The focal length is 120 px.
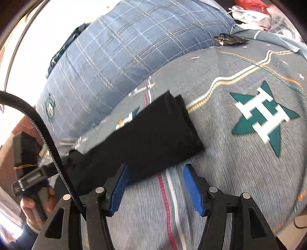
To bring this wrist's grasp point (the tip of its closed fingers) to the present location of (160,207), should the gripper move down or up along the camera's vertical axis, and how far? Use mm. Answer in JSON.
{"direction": "down", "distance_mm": 43}

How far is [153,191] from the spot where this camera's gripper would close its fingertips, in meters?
0.030

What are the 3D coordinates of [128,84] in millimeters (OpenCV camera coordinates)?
(-101, -206, 433)

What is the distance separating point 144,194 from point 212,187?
91 mm

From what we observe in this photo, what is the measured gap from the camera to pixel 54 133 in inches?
21.87

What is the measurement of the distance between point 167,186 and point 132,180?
0.051 meters

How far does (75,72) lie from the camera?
1.325 ft

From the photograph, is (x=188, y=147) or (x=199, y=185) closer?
(x=199, y=185)

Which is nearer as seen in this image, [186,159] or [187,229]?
[187,229]

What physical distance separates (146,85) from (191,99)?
22.6 cm

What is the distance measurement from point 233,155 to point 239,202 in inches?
2.10

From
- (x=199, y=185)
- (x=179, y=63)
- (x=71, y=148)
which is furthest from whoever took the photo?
(x=71, y=148)

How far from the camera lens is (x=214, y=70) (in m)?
0.180

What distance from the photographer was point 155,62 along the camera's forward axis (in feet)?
1.255

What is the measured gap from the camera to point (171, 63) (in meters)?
0.362

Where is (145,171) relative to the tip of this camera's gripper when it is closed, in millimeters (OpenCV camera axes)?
(-12, 7, 15)

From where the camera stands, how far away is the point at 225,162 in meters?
0.100

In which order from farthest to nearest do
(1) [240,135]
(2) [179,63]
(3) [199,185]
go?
(2) [179,63] → (1) [240,135] → (3) [199,185]

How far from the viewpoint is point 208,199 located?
67mm

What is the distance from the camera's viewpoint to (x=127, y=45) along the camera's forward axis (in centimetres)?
35.2

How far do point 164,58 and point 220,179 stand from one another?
0.433 metres

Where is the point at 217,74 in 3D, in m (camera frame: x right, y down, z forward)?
(0.111, -0.109, 0.168)

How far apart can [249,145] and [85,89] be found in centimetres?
57.6

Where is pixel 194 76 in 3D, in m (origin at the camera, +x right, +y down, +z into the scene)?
(0.081, -0.121, 0.209)

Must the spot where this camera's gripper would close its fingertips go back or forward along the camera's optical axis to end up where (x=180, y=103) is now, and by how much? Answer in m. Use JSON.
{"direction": "forward", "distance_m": 0.046}

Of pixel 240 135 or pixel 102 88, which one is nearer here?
pixel 240 135

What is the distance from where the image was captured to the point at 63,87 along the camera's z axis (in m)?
0.434
